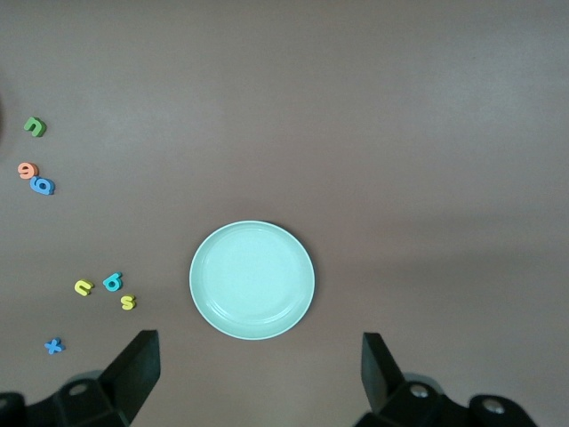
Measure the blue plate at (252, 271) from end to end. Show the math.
Actual size ≈ 19.9 cm
Opposite edges: (189, 280), (314, 280)
Apparent size = 314 - 189 = 125 px
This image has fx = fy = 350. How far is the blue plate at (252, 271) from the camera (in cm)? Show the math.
Depth = focal length · actual size / apparent size = 350 · 19.9 / 125 = 55.7 cm
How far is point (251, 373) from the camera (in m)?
0.602
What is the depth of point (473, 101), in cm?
51.3
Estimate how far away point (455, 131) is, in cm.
52.1
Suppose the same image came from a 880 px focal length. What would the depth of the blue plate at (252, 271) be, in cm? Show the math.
Depth = focal length · actual size / apparent size = 880 · 19.9 / 125 = 140.1 cm
